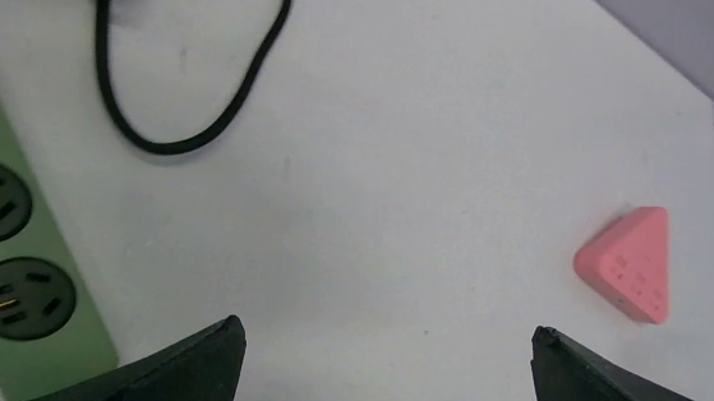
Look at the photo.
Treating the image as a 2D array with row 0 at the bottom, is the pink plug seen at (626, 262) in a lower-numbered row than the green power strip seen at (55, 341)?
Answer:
No
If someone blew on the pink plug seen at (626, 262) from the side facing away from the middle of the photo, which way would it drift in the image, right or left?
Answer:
Left
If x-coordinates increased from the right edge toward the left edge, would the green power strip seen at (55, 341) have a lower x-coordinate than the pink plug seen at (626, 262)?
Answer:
No
